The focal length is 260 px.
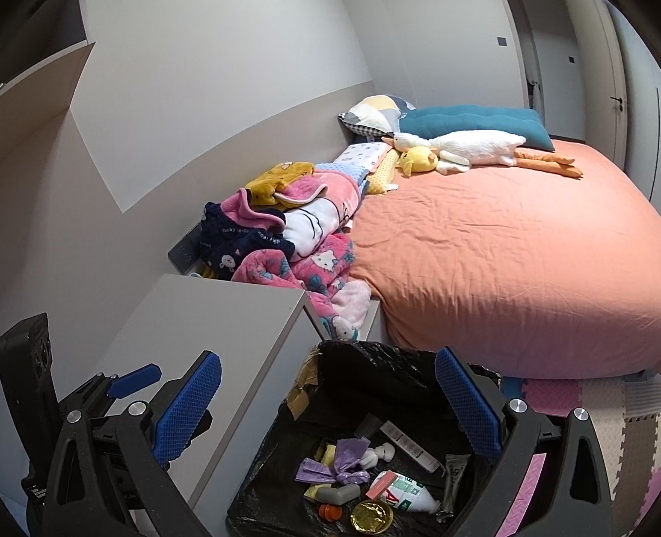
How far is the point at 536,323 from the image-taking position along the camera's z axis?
1.863 ft

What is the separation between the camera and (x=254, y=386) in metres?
0.32

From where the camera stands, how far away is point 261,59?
88.0 cm

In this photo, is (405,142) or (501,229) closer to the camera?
(501,229)

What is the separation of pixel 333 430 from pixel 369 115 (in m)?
1.72

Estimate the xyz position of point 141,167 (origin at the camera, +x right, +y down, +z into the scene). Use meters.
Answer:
(-0.516, -0.282, 0.544)

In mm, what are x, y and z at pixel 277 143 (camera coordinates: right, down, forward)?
(-231, -547, 1045)

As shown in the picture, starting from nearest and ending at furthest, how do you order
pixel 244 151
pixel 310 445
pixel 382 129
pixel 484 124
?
pixel 310 445
pixel 244 151
pixel 484 124
pixel 382 129

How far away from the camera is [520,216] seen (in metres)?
0.78

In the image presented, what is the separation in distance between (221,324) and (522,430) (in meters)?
0.45

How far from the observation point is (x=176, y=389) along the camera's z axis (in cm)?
7.7

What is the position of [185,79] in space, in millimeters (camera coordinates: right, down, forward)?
(-476, -629, 596)

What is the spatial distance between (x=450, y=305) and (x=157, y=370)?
2.322 feet

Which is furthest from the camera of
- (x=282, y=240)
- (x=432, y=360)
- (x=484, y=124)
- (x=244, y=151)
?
(x=484, y=124)

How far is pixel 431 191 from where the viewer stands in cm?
107.2

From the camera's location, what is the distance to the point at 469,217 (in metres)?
0.87

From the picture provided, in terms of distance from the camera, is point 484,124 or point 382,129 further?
point 382,129

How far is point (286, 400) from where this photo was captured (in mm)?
379

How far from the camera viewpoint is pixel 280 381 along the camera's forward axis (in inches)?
14.53

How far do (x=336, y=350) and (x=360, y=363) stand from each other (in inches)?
1.78

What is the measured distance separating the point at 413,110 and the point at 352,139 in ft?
1.77

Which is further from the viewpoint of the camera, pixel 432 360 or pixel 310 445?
pixel 310 445

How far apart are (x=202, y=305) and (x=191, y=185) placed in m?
0.44
